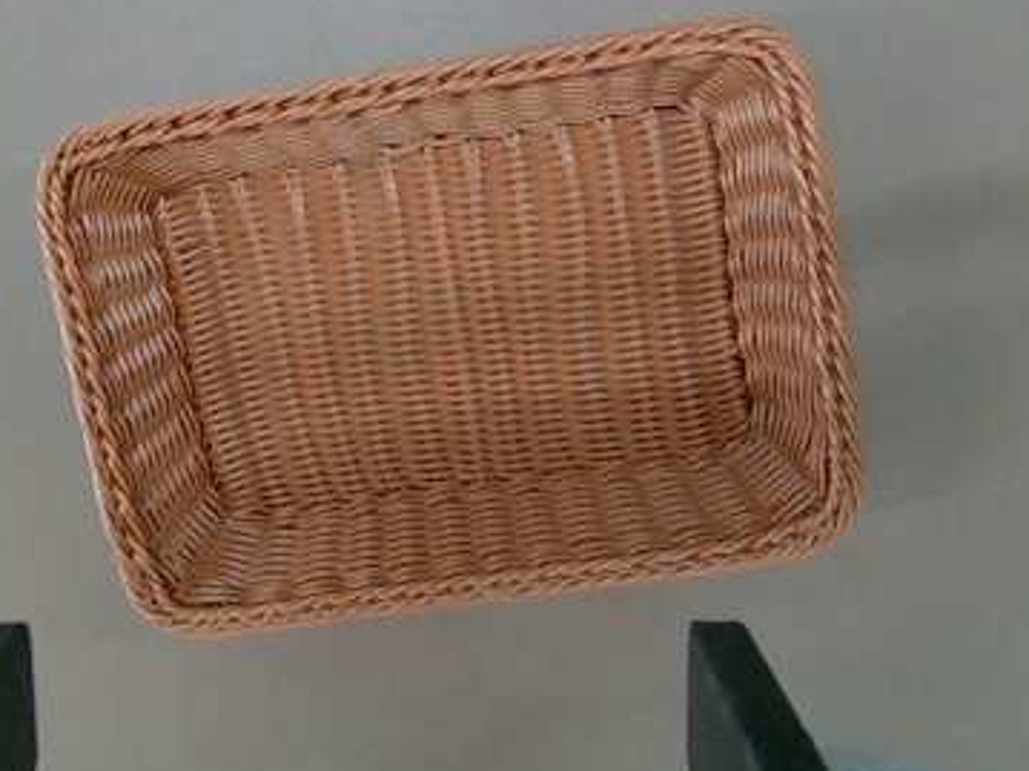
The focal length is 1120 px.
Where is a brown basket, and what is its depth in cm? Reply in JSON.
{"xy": [485, 328], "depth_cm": 54.7}
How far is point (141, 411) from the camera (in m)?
0.525
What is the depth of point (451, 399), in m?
0.553
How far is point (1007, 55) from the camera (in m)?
0.523
